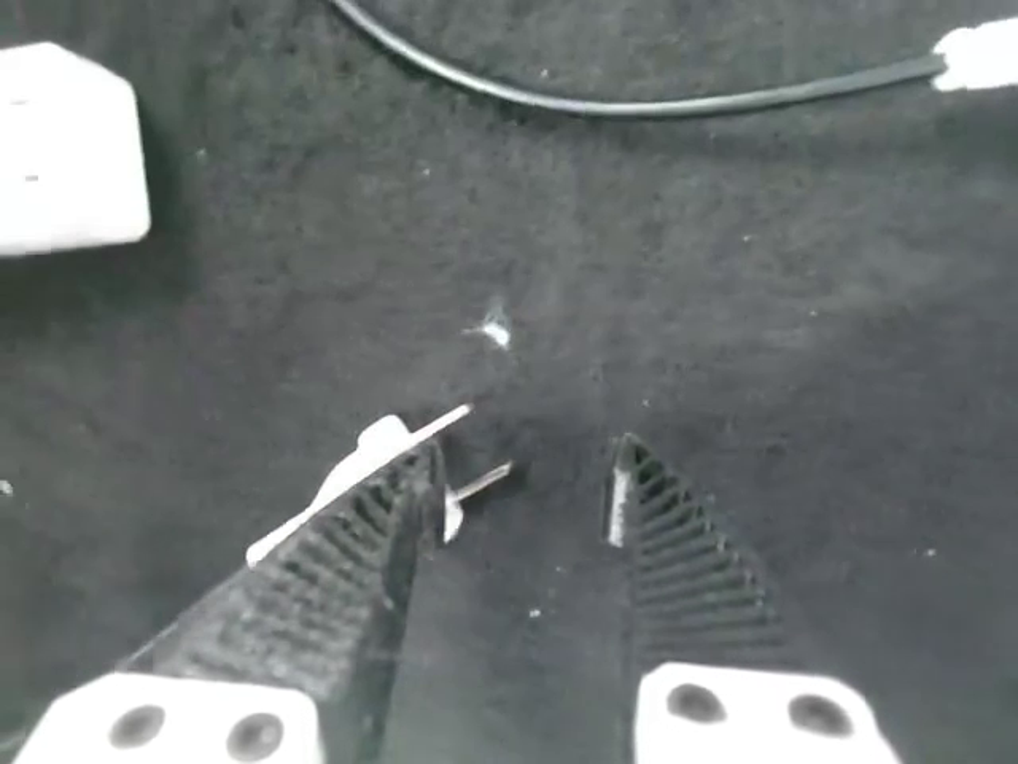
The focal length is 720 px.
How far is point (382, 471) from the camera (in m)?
0.116
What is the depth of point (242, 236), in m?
0.134
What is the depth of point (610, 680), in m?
0.133
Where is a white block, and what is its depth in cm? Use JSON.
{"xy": [64, 152], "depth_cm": 12.2}
